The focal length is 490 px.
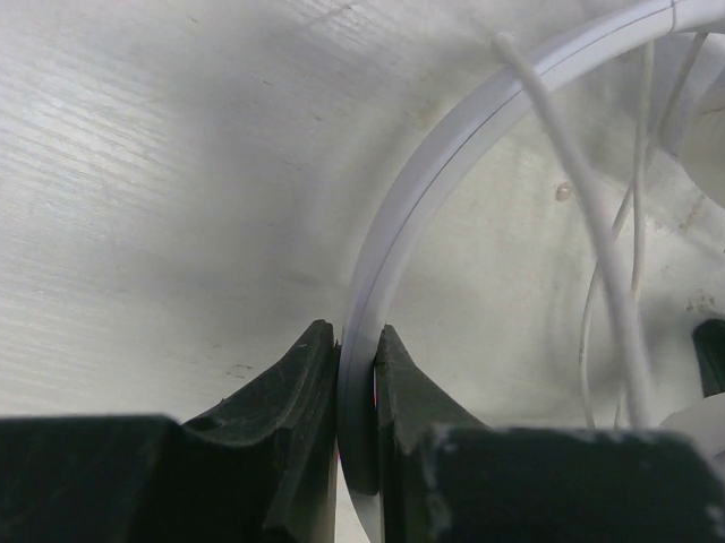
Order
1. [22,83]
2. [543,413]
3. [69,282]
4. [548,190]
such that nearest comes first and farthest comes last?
1. [22,83]
2. [69,282]
3. [548,190]
4. [543,413]

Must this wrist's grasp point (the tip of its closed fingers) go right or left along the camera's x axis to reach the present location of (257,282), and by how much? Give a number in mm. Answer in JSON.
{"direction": "left", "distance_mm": 31}

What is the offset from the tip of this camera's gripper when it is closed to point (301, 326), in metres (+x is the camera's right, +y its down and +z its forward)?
(-0.019, 0.000, 0.017)

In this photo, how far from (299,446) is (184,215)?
0.288ft

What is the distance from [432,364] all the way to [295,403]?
11.1 centimetres

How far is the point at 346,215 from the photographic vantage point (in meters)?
0.152

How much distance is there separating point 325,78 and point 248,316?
0.251ft

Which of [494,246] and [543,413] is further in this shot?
[543,413]

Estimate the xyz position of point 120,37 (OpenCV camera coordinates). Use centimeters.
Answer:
(-5.7, -5.6, 11.7)

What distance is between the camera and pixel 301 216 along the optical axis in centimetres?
14.9

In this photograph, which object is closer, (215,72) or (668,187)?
(215,72)

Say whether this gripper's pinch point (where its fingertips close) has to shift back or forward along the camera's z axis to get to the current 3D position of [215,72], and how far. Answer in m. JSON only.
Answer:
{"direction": "back", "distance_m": 0.024}

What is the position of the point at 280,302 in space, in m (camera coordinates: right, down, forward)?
(-0.027, 0.010, 0.160)

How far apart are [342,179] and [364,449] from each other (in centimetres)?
7.6

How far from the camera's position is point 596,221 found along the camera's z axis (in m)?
0.170

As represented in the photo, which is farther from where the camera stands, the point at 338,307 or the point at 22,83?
the point at 338,307

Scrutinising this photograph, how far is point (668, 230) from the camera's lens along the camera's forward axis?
18.7cm

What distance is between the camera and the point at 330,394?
4.39 inches

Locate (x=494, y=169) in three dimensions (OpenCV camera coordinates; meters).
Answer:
(0.043, -0.033, 0.157)

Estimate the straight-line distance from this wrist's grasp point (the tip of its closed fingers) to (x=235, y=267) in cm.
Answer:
4.2

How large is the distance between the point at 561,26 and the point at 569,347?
0.124 metres

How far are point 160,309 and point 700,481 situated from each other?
14.7 centimetres

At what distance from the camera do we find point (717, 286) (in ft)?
0.684

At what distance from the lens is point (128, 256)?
141 millimetres

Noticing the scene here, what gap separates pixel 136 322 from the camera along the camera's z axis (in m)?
0.151

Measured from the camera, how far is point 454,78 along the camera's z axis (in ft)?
0.462

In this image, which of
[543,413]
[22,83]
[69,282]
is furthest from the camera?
[543,413]
